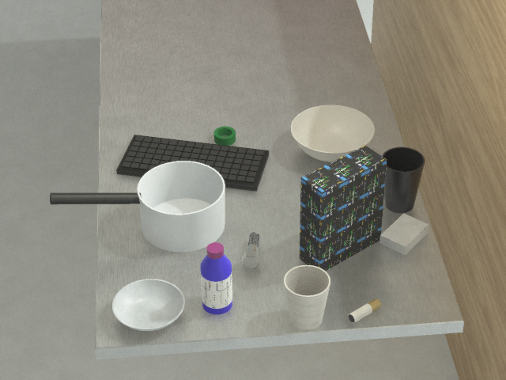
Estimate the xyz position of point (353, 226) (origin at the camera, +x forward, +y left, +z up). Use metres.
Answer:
(2.181, -0.188, -0.068)

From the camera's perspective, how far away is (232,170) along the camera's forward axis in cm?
242.0

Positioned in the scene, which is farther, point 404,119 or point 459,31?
point 404,119

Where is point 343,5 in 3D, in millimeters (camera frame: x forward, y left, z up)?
(3001, -234, 477)

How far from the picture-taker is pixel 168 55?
2.82 m

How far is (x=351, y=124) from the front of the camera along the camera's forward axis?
2528 millimetres

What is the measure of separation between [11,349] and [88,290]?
0.904 ft

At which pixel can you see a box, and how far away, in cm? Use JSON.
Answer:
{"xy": [341, 208], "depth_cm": 213.0}

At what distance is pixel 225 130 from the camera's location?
2.54 m

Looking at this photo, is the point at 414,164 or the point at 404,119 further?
the point at 404,119

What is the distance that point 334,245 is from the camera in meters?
2.17

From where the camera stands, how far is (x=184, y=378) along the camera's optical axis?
2849 mm

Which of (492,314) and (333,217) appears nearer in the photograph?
(333,217)

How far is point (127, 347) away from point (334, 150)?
699mm

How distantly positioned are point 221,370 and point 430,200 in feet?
2.30

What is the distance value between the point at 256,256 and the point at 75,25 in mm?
2234

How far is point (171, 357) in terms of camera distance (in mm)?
2904

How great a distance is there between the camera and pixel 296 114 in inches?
102.77
